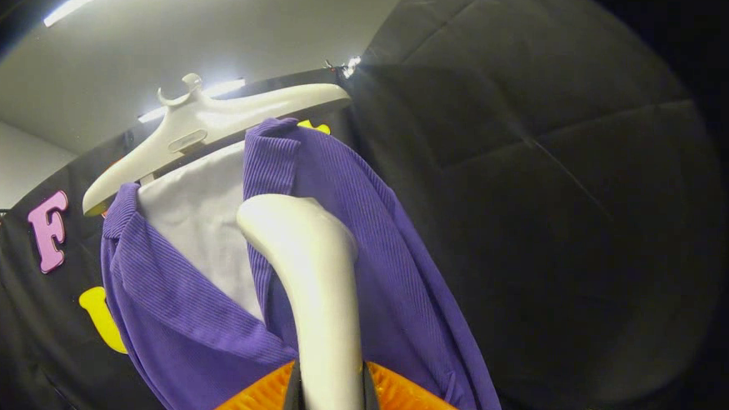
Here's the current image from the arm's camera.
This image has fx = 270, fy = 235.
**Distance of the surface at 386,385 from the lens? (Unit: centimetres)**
9.5 cm

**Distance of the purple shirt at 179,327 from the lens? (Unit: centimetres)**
16.7 cm

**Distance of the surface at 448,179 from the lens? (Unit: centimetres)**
76.8 cm

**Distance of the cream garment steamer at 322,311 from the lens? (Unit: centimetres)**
11.5 cm

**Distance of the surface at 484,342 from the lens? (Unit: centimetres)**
66.6 cm

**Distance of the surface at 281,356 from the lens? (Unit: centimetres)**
18.2 cm

